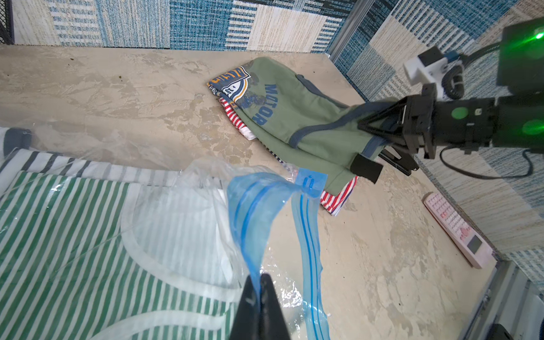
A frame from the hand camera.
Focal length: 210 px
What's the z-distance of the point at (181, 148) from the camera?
34.3 cm
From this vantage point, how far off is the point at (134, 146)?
31.3 cm
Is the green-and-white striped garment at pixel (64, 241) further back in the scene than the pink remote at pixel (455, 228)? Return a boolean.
False
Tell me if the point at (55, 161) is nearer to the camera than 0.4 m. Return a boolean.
True
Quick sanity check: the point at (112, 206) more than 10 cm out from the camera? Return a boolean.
True
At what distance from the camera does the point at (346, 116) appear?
37.5 cm
